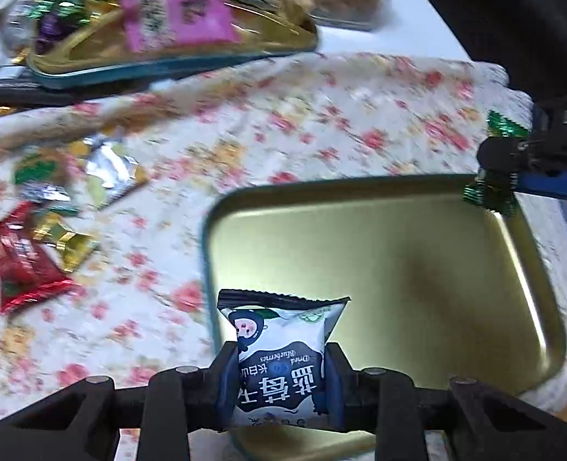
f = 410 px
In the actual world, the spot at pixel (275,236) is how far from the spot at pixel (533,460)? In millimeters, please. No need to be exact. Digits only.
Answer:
289
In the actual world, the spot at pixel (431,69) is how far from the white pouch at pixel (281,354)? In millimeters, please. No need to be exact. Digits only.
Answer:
413
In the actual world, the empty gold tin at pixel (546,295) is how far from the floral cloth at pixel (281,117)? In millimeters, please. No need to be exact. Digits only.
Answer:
313
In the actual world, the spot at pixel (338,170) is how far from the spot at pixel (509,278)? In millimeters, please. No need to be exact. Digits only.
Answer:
201
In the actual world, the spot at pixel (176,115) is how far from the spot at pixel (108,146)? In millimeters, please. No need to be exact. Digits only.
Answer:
75
